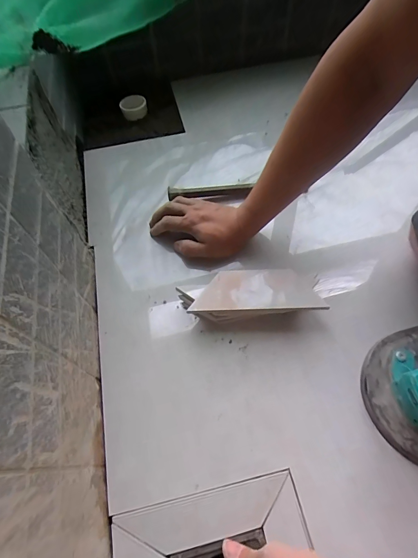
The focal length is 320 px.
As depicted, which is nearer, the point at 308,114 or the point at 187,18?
the point at 308,114

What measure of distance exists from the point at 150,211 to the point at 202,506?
0.755 metres

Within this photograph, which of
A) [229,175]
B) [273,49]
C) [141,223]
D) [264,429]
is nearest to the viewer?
[264,429]

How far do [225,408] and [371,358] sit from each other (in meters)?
0.194

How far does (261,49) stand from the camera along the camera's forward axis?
732 mm

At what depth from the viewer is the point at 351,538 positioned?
0.320m

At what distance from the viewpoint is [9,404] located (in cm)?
22.4

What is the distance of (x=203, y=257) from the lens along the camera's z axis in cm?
49.0

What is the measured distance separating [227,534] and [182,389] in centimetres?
15.8

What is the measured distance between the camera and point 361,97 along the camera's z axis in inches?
12.66

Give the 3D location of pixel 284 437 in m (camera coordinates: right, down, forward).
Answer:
(0.090, 0.188, 0.383)

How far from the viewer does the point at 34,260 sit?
309mm

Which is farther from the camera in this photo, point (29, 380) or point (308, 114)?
point (308, 114)

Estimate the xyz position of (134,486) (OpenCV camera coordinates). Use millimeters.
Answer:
(-83, 230, 359)

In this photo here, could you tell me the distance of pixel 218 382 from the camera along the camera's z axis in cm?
42.0

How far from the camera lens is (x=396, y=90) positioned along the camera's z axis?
32.0 centimetres

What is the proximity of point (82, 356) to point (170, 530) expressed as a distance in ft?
0.690

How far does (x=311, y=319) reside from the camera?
452mm

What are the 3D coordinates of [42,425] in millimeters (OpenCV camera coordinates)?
(-133, 117, 258)

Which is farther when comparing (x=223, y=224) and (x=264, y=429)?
(x=223, y=224)

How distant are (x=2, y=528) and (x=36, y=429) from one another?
0.214 feet

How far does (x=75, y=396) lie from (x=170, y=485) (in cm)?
14.7

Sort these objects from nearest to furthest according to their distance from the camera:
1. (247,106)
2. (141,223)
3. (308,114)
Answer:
(308,114), (247,106), (141,223)
